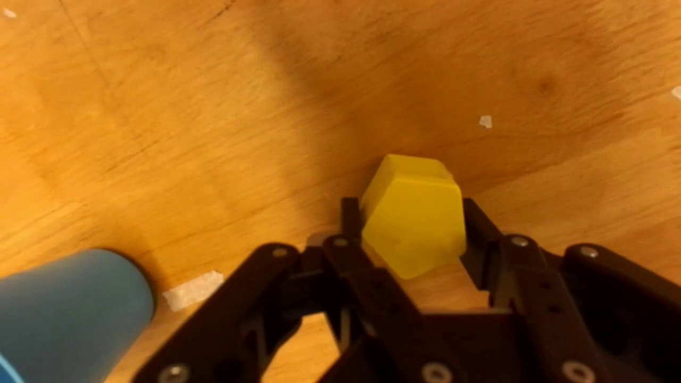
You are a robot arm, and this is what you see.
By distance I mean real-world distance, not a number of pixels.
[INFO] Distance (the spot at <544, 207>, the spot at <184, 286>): 0.187 m.
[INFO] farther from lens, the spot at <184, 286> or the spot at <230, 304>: The spot at <184, 286>.
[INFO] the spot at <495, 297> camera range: 0.128 m.
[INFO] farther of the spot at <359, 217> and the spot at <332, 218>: The spot at <332, 218>.
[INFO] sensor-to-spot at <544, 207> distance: 0.173 m.
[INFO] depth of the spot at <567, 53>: 0.155 m.
